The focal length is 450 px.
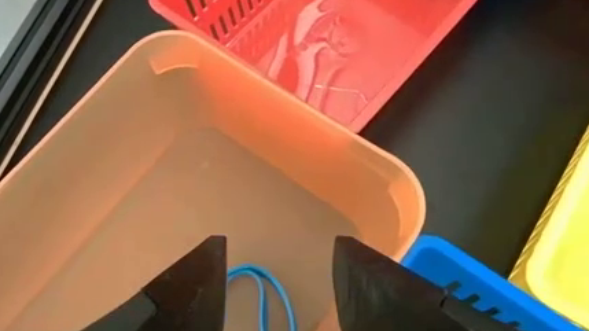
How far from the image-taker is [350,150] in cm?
16.1

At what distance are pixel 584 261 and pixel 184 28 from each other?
19.7 cm

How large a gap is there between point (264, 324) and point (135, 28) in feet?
0.612

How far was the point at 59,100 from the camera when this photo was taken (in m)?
0.241

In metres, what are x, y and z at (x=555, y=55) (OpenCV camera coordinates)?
(0.134, -0.057, 0.249)

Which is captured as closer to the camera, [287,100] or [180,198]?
[287,100]

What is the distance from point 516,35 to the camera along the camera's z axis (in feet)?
0.833

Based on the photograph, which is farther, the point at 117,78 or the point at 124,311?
the point at 117,78

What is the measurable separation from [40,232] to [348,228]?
0.444ft

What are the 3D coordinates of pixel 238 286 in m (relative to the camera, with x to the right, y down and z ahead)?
(-0.026, 0.054, 0.197)

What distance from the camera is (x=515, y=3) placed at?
0.262 metres

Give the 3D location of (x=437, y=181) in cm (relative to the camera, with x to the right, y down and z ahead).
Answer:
(6.7, 0.8, 22.1)

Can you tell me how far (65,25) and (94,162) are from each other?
0.121 metres

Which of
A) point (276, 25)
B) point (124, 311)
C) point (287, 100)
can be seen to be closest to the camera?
point (124, 311)

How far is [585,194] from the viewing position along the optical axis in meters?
0.213

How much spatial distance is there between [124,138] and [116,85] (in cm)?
2.9

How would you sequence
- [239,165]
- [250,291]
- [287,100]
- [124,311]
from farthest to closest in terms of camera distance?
[239,165]
[250,291]
[287,100]
[124,311]

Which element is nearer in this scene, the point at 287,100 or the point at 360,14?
the point at 287,100

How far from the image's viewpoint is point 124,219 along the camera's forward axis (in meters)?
0.207

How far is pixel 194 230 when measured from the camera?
0.207 meters

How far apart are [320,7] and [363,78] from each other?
53 millimetres

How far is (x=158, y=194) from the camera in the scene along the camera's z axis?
0.698 ft

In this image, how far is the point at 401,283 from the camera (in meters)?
0.080
